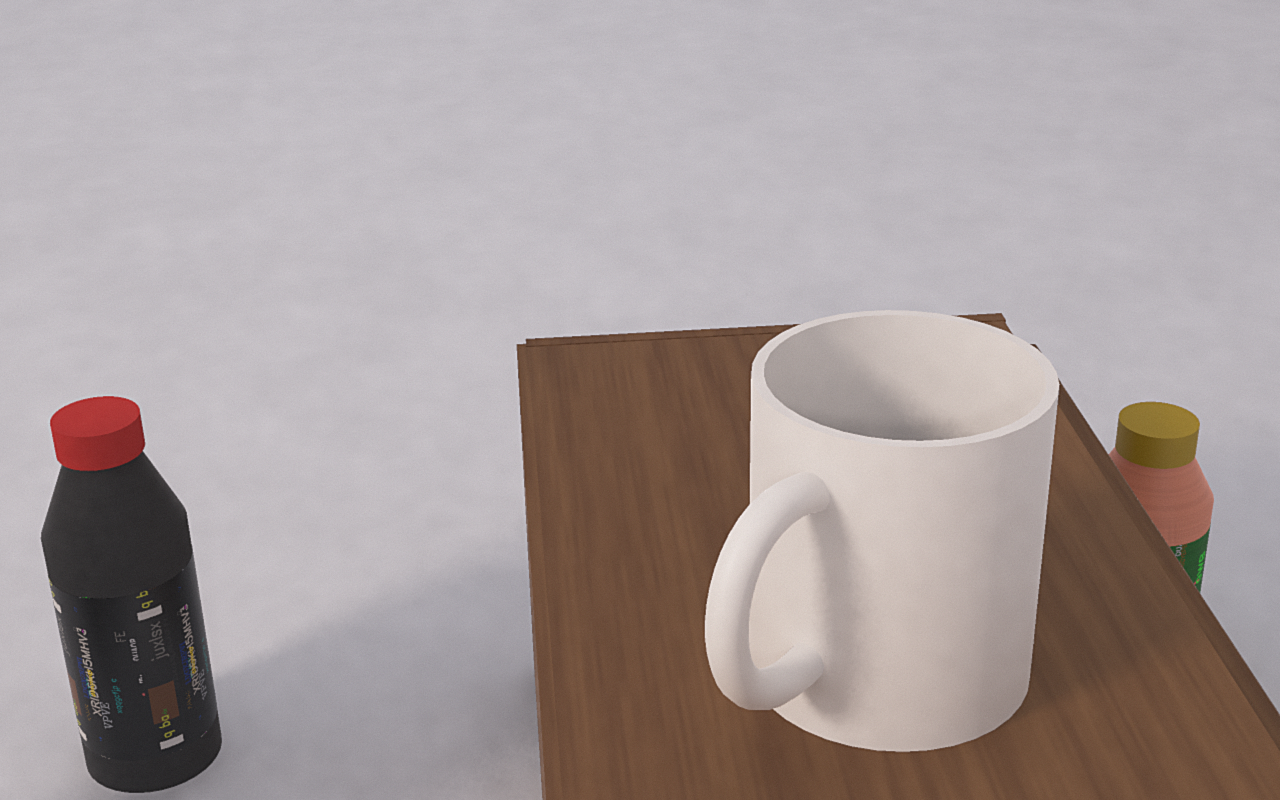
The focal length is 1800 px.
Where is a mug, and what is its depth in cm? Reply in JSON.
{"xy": [888, 530], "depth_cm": 41.7}
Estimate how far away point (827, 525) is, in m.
0.423
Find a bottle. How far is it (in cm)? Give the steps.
Location: (127, 604)
Opposite edges: (54, 605), (197, 582)
Apparent span = sqrt((197 - 54)^2 + (605 - 582)^2) = 145 px
Actual span: about 4.9 cm
Depth = focal length * actual span / apparent span = 1800 * 4.9 / 145 = 60.8 cm
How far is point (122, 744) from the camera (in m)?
0.651
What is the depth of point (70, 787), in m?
0.665
